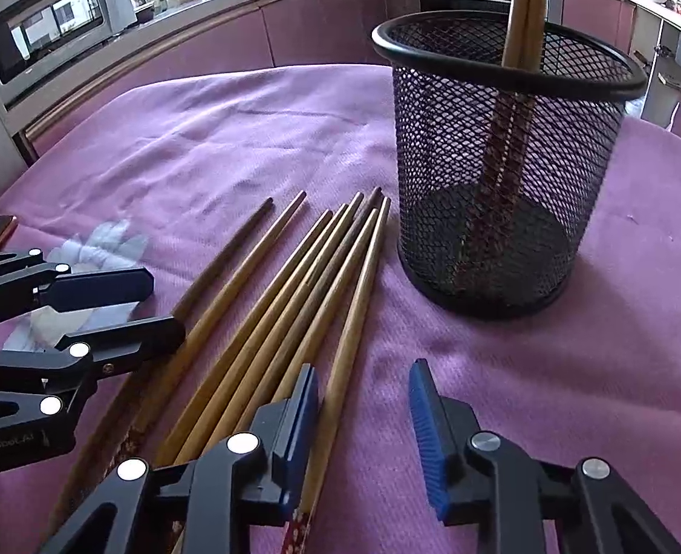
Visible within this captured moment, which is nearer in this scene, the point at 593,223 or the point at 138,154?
the point at 593,223

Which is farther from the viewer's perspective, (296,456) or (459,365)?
(459,365)

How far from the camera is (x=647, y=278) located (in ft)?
0.424

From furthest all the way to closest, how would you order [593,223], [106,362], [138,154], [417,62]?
[138,154], [593,223], [106,362], [417,62]

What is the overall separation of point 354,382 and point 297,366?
2.1 centimetres

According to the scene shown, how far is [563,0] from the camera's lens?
1.300 metres

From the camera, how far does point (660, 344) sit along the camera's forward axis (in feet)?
0.356

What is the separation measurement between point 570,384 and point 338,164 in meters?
0.169

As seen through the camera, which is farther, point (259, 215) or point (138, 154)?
point (138, 154)

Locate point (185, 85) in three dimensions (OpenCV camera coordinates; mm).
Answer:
(-180, -220, 360)

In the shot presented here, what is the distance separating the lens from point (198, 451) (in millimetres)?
115

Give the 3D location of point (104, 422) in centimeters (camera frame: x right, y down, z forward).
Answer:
(-10.0, 6.0, 12.4)

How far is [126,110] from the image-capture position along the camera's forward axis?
36.9 cm

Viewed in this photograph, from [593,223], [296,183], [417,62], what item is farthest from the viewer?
[296,183]

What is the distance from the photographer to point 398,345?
0.133 meters

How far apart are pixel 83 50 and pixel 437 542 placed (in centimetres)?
97.0

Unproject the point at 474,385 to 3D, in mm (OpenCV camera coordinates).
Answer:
(46, 37, 117)

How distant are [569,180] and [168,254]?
187 millimetres

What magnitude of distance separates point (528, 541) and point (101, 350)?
0.141m

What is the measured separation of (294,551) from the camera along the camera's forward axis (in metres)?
0.090

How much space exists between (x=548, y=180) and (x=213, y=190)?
0.190m

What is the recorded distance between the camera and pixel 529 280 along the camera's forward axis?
0.395 ft

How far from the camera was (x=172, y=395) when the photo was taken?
134mm
